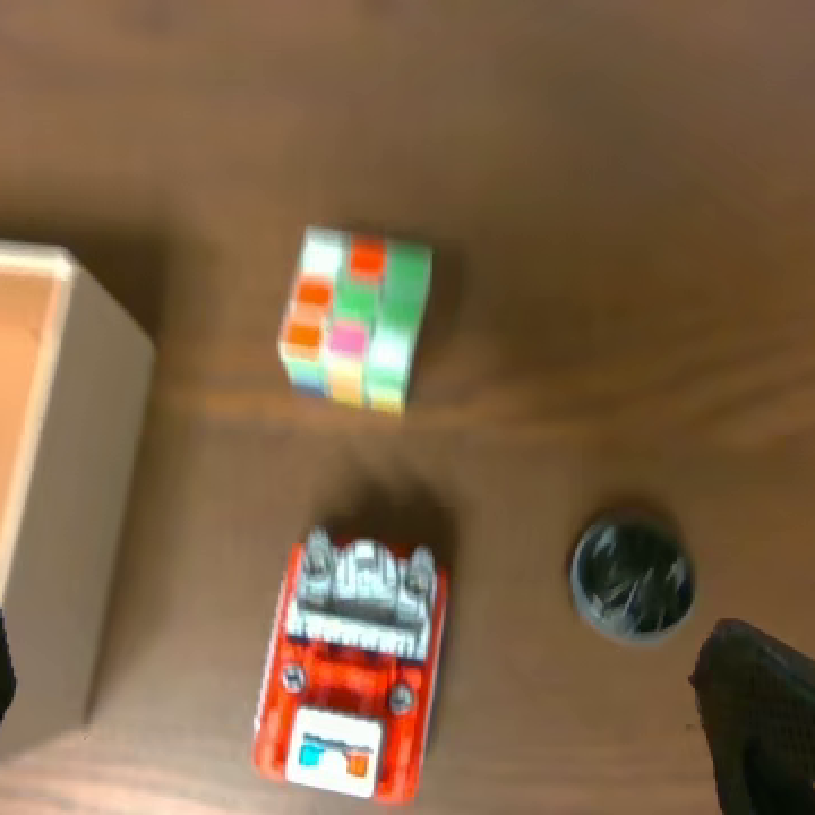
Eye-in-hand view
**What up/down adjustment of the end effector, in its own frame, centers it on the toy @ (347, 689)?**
down 5.3 in

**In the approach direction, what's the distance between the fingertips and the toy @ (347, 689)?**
approx. 5.0 in

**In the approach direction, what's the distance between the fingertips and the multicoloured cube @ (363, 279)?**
approx. 9.3 in

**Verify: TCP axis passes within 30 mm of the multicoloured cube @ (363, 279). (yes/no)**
yes

